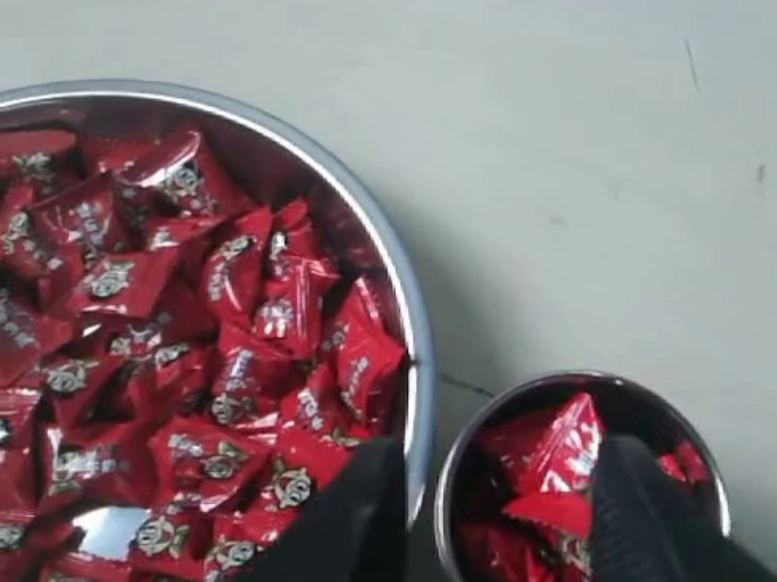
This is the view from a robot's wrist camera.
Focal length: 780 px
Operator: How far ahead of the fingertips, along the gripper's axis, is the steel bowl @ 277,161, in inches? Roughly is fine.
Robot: 7 in.
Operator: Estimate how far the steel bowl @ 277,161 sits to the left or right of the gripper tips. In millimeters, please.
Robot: Left: 77 mm.
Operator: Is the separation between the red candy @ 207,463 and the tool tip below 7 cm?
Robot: No.
